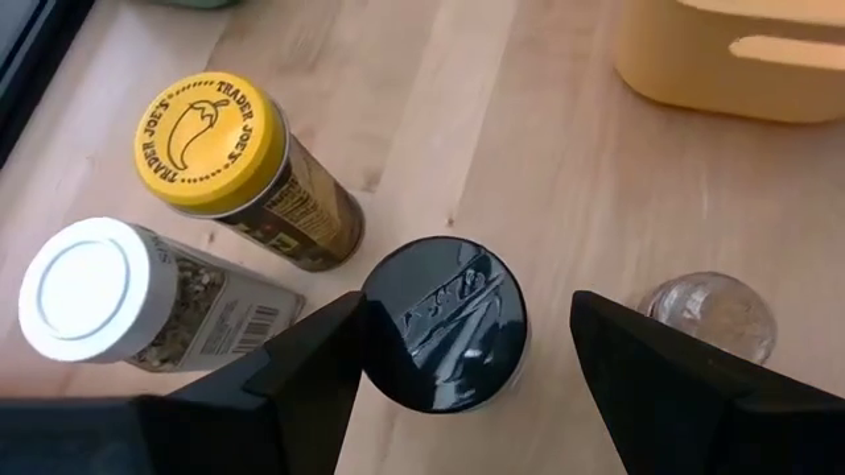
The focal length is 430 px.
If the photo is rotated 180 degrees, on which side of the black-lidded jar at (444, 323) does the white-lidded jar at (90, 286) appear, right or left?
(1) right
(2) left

(1)

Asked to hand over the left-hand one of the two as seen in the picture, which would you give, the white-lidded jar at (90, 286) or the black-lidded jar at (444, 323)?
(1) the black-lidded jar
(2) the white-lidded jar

(2)

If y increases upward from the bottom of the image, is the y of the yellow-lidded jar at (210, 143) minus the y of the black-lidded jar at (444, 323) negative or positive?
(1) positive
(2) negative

(1)

